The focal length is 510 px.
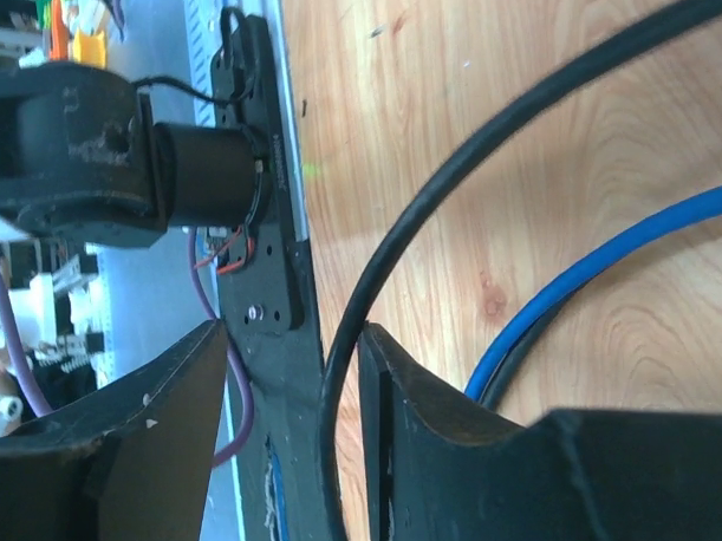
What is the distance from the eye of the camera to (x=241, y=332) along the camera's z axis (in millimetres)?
347

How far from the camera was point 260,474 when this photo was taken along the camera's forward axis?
340 millimetres

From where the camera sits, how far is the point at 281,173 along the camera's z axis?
30.2 centimetres

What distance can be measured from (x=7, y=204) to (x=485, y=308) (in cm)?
20.9

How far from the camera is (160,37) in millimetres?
457

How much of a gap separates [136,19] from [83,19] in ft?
0.592

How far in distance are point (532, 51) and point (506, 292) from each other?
8.6 cm

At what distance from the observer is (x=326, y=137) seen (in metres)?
0.275

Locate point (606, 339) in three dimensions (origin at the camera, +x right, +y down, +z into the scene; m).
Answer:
(0.077, 0.022, 0.170)

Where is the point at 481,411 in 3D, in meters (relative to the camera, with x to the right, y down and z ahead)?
(0.019, 0.022, 0.083)

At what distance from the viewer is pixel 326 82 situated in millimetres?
273

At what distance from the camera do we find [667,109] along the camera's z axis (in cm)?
15.4

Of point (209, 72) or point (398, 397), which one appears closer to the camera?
point (398, 397)

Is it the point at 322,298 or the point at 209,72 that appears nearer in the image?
the point at 322,298

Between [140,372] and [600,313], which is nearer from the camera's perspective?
[140,372]

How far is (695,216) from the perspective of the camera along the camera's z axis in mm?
142
